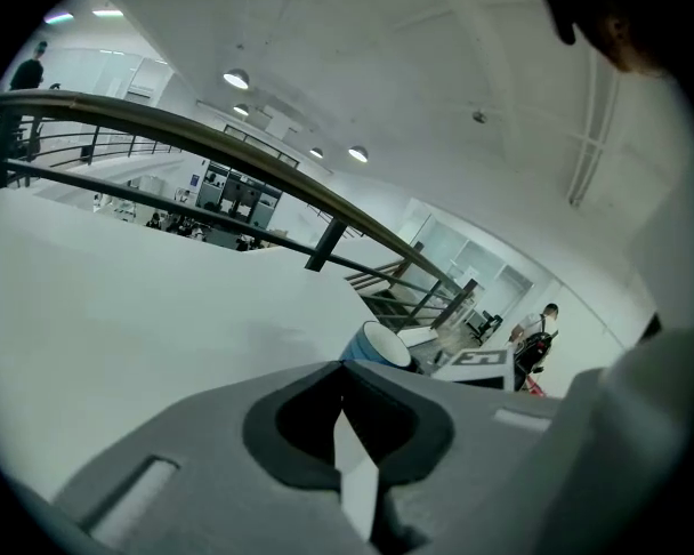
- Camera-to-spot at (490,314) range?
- 486.4 cm
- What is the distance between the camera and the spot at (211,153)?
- 31.6 cm
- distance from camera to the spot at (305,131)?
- 459.5 cm
